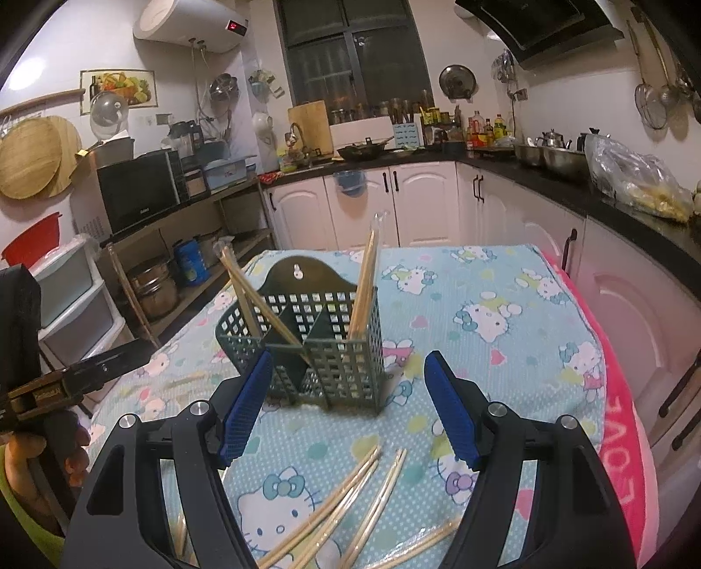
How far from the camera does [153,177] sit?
32.18 inches

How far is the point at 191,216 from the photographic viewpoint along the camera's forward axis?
1.474m

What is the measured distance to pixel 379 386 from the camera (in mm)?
292

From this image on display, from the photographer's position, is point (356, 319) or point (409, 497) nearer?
point (409, 497)

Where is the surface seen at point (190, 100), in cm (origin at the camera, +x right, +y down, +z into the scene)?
(-108.7, -129.6, 127.4)

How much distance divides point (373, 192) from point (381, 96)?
3.236ft

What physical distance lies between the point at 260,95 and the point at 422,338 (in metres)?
2.255

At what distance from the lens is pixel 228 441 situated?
0.067m

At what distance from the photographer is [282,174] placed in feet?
5.248

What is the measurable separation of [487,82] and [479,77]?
0.255ft

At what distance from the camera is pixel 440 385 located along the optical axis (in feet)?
0.322

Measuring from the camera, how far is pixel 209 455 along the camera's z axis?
0.058 metres

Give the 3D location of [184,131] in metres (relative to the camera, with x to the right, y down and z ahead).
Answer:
(-0.815, -0.777, 0.984)

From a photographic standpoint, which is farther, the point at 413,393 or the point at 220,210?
the point at 220,210

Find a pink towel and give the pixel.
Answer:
[621, 415]

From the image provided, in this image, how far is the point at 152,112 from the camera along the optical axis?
100.8 centimetres

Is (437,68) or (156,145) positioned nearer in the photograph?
(156,145)

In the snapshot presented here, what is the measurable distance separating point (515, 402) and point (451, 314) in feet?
0.623
